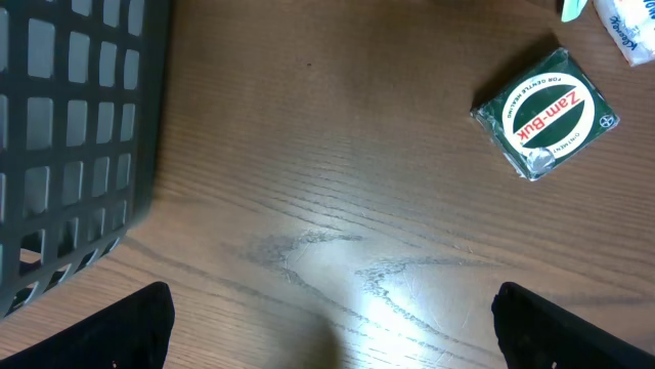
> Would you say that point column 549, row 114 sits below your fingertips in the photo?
No.
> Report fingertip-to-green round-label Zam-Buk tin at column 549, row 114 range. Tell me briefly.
8.0 inches.
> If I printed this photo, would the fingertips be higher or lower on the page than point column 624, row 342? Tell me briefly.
The fingertips are higher in the photo.
